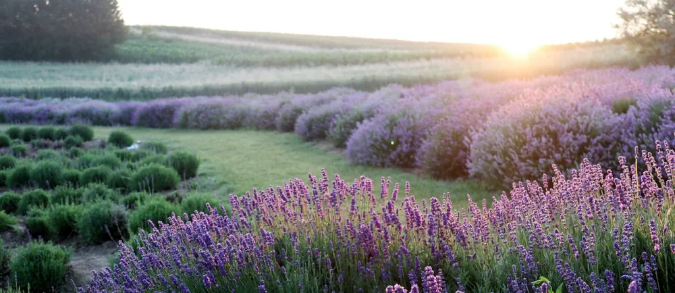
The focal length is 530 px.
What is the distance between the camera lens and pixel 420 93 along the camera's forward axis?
10781 mm

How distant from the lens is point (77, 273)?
4367 millimetres

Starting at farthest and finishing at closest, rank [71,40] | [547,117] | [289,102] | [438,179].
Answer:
[71,40], [289,102], [438,179], [547,117]

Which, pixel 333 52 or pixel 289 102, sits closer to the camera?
pixel 289 102

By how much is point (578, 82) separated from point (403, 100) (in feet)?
9.38

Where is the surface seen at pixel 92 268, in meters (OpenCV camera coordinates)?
(-2.11, 1.05, 4.55)

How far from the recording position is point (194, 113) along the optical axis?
1577cm

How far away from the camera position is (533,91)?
738 cm

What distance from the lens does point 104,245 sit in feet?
17.3

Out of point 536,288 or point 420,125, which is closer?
point 536,288

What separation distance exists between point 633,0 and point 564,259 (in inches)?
578

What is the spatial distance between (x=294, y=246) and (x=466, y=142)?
4.28 meters

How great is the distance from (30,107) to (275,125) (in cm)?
943

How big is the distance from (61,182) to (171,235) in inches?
209

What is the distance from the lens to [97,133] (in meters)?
14.8

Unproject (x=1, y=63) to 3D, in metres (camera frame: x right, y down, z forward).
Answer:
(-22.66, -5.63, 35.62)

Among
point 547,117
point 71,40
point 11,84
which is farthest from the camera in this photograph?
point 71,40

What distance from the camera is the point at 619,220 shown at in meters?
2.73

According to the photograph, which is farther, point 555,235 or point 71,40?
point 71,40

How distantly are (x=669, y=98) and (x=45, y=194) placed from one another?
700 centimetres

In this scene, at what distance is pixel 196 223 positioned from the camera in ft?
10.8

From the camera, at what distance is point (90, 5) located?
42.2 metres

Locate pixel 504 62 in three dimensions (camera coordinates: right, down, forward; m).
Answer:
(6.76, -3.40, 21.36)
